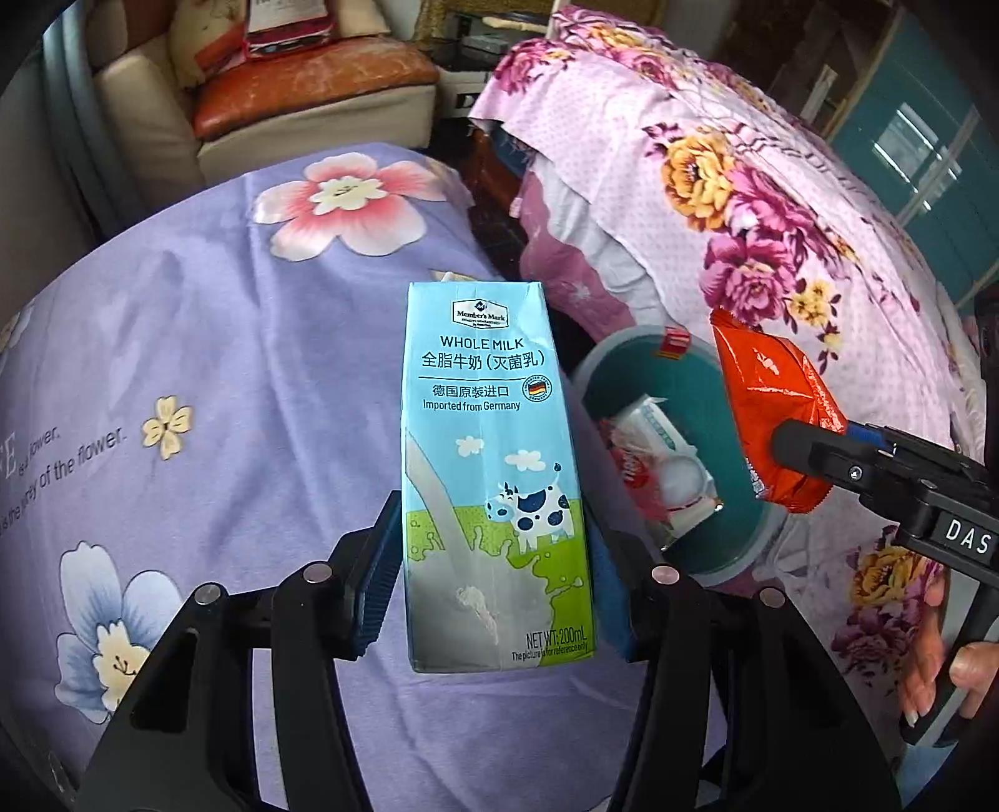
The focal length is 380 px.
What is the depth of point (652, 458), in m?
0.350
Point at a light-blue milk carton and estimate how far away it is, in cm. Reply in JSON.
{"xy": [497, 573], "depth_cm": 8.2}
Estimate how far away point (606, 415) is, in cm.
39.1
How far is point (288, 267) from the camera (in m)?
0.221
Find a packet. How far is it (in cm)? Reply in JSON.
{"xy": [772, 381], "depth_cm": 11.2}
